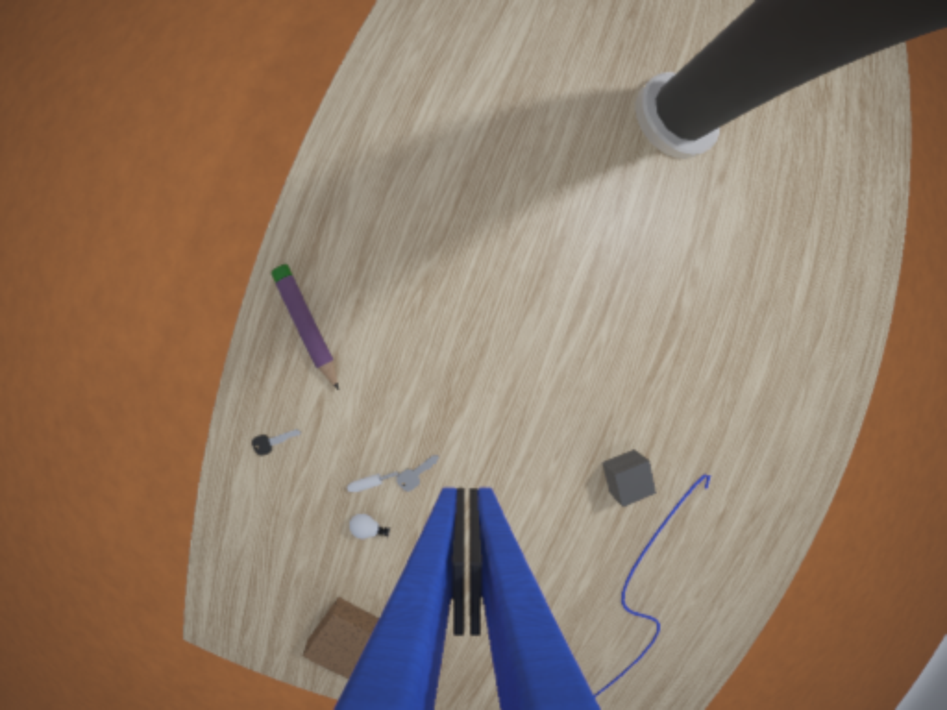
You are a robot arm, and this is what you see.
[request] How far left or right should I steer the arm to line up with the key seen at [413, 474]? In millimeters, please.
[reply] The TCP must translate sideways to align with the key seen at [413, 474], by 49 mm to the left.
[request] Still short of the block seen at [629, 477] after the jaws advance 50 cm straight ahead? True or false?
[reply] false
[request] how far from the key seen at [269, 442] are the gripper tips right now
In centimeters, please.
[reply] The straight-line distance between the gripper tips and the key seen at [269, 442] is 32.6 cm.
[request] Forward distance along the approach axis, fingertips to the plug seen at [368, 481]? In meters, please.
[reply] In the gripper's forward direction, the gap from the tips to the plug seen at [368, 481] measures 0.268 m.
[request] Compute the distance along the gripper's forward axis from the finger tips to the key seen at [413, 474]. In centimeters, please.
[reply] Counting only the direction the gripper points, the key seen at [413, 474] is ahead of the jaw tips by 27.6 cm.
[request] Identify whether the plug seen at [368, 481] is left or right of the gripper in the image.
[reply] Compared with the jaws, the plug seen at [368, 481] is off to the left.
